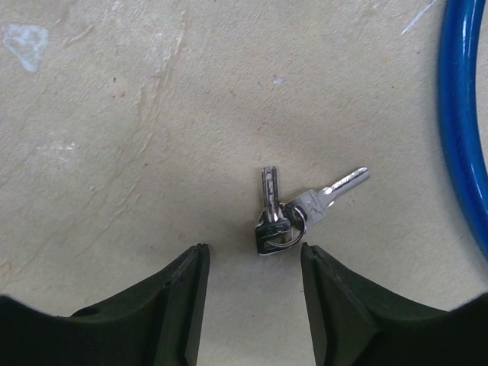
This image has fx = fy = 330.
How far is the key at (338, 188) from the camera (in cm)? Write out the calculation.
Physical span ≈ 4.1 cm
Opposite edges: (292, 219), (367, 169)
Span in pixels = sqrt((367 - 292)^2 + (219 - 169)^2) = 90 px
Distance from the camera = focal length * physical span / span in pixels = 330 * 4.1 / 90 = 15.0 cm
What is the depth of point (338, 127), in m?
0.142
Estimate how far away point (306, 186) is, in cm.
15.0
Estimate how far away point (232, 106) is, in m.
0.137
